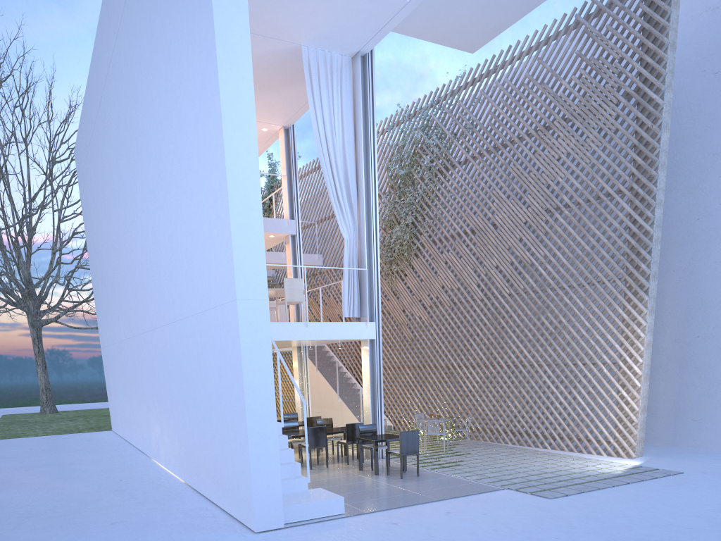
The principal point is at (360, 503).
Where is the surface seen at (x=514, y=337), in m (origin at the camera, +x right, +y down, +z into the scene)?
(1.74, -1.87, 6.55)

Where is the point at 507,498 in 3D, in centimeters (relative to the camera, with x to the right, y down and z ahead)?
(109, -4, 429)

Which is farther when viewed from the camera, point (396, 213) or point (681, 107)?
point (396, 213)

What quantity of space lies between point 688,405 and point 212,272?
5.06 meters

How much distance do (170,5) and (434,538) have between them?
3.66m

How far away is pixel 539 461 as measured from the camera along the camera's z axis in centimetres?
572

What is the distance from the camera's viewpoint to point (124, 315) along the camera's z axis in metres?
7.02

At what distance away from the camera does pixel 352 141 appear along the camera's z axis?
547 cm

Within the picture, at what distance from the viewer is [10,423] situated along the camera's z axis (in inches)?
483

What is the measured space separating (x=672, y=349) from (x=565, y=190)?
2.48 metres

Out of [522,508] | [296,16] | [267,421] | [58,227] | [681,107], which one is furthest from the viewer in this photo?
[58,227]

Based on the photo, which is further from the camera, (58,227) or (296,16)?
(58,227)

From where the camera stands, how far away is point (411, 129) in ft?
23.8

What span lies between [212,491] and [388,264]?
512 cm

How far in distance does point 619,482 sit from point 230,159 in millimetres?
3566

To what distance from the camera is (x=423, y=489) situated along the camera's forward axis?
4619 mm

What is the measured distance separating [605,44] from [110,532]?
5.94m

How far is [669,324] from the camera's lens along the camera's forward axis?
6162 millimetres

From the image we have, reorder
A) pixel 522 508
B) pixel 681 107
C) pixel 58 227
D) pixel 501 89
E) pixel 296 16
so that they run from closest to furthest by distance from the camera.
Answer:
pixel 522 508, pixel 296 16, pixel 681 107, pixel 501 89, pixel 58 227

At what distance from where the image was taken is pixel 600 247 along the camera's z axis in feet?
18.2

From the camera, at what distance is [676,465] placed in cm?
526

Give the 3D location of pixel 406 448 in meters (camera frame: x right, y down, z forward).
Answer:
(0.40, -0.48, 5.03)

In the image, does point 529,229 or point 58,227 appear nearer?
point 529,229
